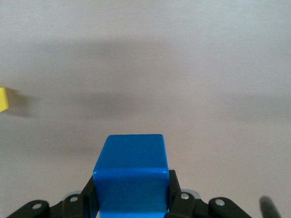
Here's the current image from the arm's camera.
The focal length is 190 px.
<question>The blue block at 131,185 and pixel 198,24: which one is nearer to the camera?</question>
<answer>blue block at 131,185</answer>
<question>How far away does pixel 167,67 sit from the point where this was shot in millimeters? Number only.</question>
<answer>353</answer>
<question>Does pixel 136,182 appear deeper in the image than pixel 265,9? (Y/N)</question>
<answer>N</answer>
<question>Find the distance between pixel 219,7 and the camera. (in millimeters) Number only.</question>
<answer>307</answer>
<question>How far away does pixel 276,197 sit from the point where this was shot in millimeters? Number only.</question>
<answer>448</answer>
